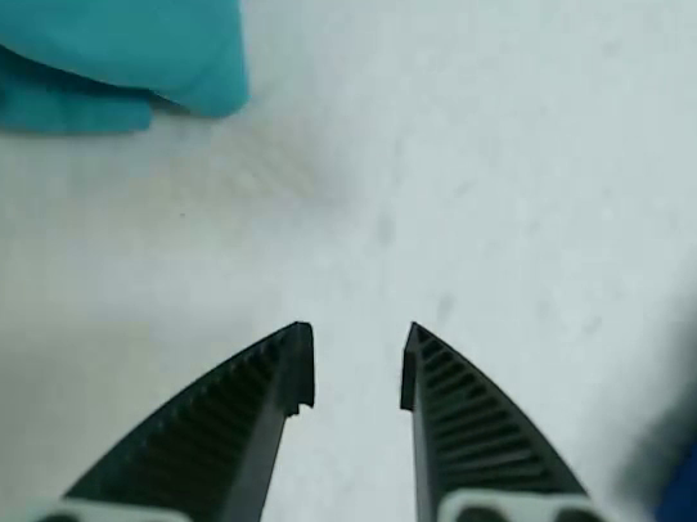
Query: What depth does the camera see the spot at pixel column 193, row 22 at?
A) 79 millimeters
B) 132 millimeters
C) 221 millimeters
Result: B
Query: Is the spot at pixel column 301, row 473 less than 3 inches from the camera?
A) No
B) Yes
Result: A
